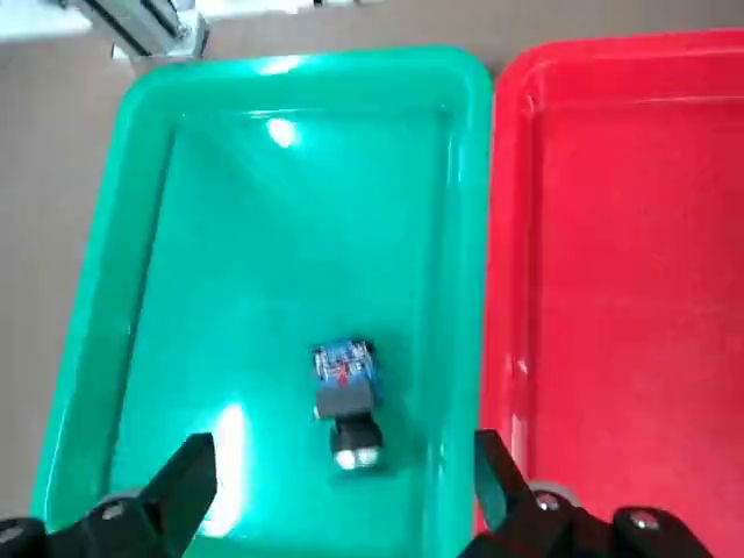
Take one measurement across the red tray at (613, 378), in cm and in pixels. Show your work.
Physical span ≈ 25.9 cm
Opposite edges: (612, 40), (612, 510)
Apparent span = 510 - 40 = 470 px
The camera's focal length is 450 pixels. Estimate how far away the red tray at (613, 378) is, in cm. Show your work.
Distance = focal length · physical span / apparent span = 450 · 25.9 / 470 = 24.8 cm
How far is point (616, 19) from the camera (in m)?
0.292
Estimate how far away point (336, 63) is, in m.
0.293
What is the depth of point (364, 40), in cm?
33.0
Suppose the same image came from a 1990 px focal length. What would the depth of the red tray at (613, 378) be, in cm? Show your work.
Distance = focal length · physical span / apparent span = 1990 · 25.9 / 470 = 109.7 cm
